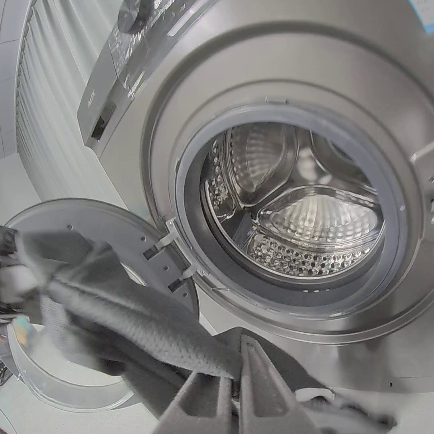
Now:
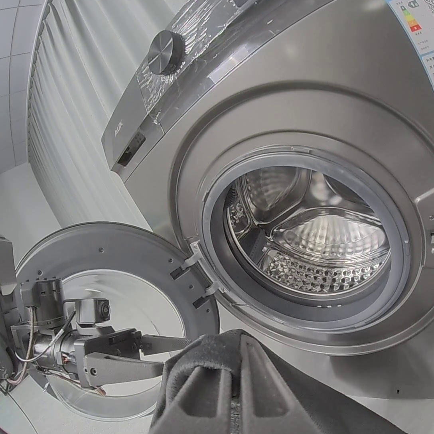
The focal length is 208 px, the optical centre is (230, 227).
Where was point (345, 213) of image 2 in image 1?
[335, 193]
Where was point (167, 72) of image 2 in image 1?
[135, 30]
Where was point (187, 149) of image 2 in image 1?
[158, 113]
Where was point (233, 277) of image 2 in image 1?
[213, 259]
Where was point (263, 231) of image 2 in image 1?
[248, 214]
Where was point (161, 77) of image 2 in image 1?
[129, 37]
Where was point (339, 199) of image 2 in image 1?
[329, 178]
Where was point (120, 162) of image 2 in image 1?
[93, 136]
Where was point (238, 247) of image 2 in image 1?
[218, 227]
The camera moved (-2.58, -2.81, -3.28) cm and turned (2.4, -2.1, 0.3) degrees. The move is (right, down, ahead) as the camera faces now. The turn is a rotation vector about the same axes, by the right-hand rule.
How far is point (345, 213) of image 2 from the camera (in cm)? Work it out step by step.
In image 1: (335, 193)
Lens distortion: too large to triangulate
Depth: about 50.1 cm
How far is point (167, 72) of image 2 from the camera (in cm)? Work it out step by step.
In image 1: (135, 30)
Lens distortion: too large to triangulate
Depth: about 21.9 cm
